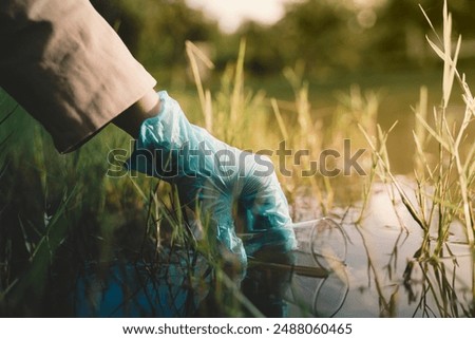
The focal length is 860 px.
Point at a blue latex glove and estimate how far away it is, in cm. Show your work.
Location: (214, 181)
Endpoints: (145, 121), (292, 246)
Size in the image = sqrt((292 - 145)^2 + (246 - 121)^2) = 193 px
Physical size ≈ 17.0 cm
Depth = focal length * physical size / size in the image = 860 * 17.0 / 193 = 75.8 cm
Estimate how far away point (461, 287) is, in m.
0.641
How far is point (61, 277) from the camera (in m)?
0.666
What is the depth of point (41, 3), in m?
0.674
